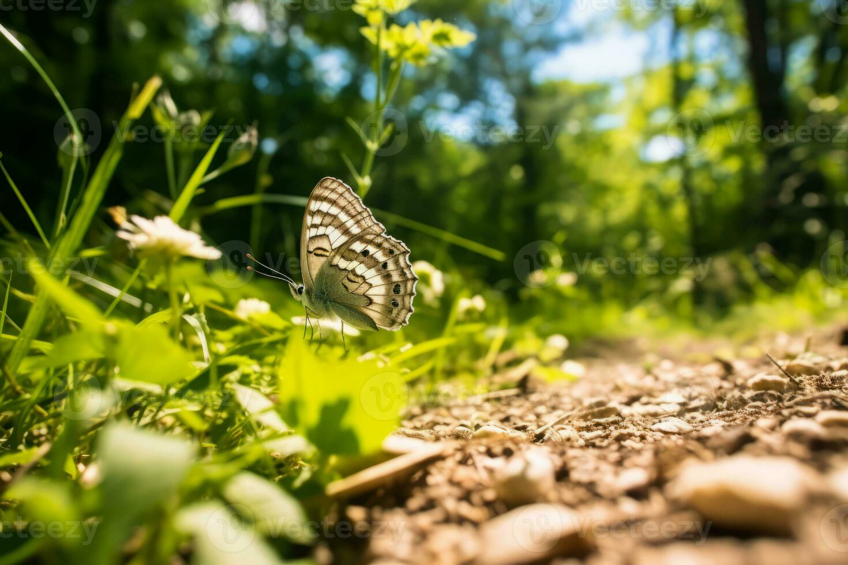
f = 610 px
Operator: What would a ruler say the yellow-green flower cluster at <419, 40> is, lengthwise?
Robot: Around 1.2 in.
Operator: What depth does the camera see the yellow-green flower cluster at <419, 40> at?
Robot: Around 6.8 in.
